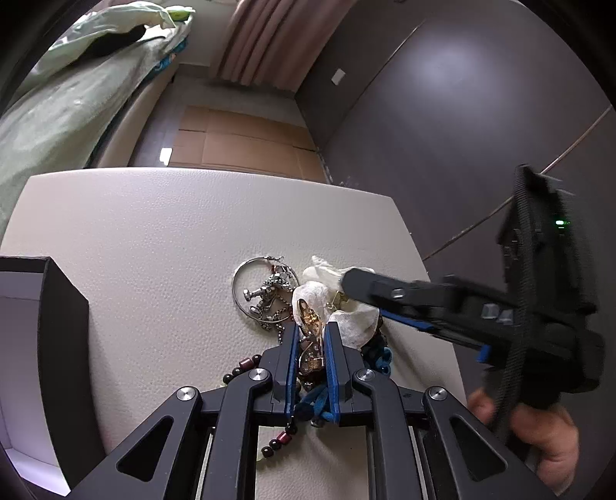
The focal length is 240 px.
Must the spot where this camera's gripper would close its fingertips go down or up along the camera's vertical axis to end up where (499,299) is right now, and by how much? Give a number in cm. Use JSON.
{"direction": "up", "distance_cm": 2.1}

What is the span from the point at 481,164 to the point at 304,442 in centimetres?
66.1

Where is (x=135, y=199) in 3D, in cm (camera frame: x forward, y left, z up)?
(14.0, 13.4, 5.2)

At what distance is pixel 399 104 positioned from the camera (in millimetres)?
642

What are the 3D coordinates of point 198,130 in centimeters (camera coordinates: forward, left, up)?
(81.0, 47.6, 58.5)

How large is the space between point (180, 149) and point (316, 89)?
866 mm

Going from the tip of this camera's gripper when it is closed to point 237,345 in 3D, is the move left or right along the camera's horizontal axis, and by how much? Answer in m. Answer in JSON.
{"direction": "left", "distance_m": 0.044}

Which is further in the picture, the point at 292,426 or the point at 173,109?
the point at 173,109

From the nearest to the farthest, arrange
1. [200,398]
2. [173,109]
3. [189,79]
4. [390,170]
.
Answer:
[200,398]
[390,170]
[173,109]
[189,79]

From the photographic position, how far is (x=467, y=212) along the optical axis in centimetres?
49.8

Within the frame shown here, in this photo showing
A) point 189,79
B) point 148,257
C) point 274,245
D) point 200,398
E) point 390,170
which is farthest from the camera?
point 189,79

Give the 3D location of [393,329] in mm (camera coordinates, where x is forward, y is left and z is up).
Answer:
(198, -76, -56)

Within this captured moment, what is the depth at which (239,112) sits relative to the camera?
0.995 meters

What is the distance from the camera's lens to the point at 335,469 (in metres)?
0.119

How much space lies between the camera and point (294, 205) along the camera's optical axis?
0.694 feet

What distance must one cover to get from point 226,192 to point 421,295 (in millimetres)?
166

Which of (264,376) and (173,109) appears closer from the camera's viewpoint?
(264,376)

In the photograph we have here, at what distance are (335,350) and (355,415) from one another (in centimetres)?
3.6

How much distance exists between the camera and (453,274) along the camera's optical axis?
21.32 inches

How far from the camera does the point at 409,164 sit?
2.133 ft

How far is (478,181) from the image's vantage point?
458mm

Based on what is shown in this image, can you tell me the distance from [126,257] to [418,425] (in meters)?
0.182

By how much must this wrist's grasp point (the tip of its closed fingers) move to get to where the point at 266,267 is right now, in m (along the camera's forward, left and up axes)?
(0.041, 0.031, 0.035)

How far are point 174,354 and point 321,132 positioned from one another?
1.218 metres

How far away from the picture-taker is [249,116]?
3.319ft

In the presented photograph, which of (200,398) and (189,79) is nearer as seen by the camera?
(200,398)

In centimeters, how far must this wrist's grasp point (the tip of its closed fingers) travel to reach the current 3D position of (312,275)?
4.4
